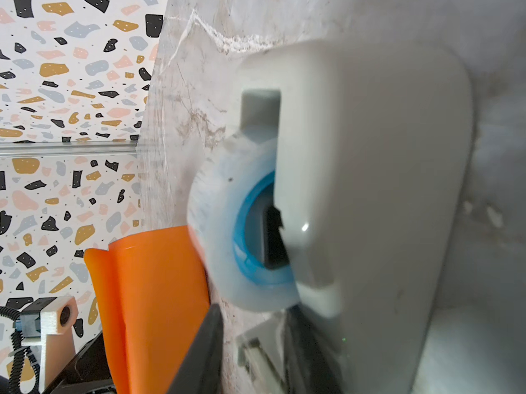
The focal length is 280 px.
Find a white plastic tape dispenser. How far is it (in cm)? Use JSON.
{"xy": [325, 191], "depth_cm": 6.0}
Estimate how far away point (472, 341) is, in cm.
7.6
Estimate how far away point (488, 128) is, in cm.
7.2
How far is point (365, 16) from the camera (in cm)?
10.4
